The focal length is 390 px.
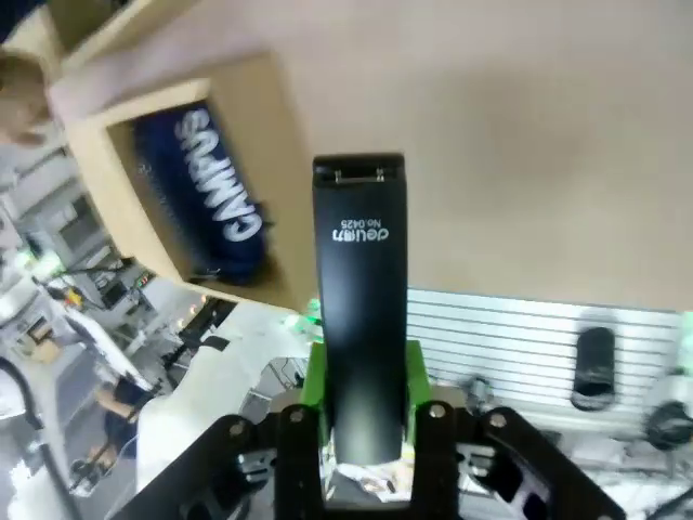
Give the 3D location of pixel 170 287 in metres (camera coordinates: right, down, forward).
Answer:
(-1.069, 0.117, 2.195)

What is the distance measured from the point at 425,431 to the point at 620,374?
23.70 inches

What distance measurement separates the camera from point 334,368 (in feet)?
0.443

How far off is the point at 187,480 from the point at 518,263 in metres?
0.314

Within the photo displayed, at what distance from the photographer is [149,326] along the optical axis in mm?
2097

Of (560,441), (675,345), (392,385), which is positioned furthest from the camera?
(560,441)

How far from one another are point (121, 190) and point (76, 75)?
0.793 feet

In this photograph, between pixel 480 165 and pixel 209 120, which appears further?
pixel 209 120

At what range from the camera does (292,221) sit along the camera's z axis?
1.147 ft

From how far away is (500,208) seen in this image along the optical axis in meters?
0.301

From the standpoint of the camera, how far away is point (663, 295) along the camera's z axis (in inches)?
10.44

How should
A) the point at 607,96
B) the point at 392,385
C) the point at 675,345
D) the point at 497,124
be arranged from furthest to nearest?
1. the point at 675,345
2. the point at 497,124
3. the point at 607,96
4. the point at 392,385

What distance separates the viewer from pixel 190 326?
83.94 inches

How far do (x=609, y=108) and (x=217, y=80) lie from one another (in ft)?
0.912

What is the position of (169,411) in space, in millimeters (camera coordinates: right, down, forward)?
(-265, 213, 513)

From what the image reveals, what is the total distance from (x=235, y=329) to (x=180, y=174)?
35.6 centimetres

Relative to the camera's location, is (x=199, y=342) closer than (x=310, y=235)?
No

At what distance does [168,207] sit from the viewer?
351mm

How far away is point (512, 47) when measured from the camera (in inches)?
8.51

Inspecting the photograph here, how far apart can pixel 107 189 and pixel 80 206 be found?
2676 millimetres

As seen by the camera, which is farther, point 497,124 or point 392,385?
point 497,124

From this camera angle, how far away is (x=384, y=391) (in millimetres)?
136

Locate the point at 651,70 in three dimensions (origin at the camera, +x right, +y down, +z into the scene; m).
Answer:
(0.202, -0.131, 0.175)
